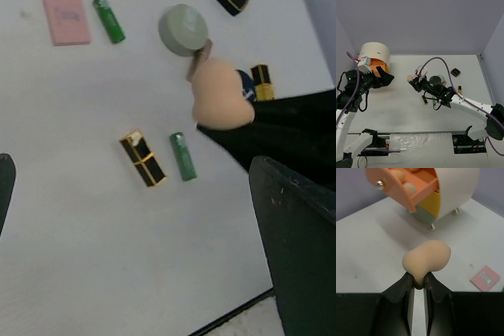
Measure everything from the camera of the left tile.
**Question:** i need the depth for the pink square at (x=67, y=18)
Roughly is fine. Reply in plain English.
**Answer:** The camera is 21 inches from the pink square at (x=67, y=18).

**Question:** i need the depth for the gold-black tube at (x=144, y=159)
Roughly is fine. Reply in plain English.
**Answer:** The camera is 20 inches from the gold-black tube at (x=144, y=159).

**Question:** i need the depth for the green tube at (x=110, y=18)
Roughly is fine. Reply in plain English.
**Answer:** The camera is 22 inches from the green tube at (x=110, y=18).

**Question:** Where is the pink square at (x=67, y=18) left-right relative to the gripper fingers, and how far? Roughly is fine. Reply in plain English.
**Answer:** Approximately 4 inches to the left.

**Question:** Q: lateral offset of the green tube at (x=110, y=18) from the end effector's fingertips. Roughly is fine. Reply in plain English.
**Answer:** 2 inches to the left or so.

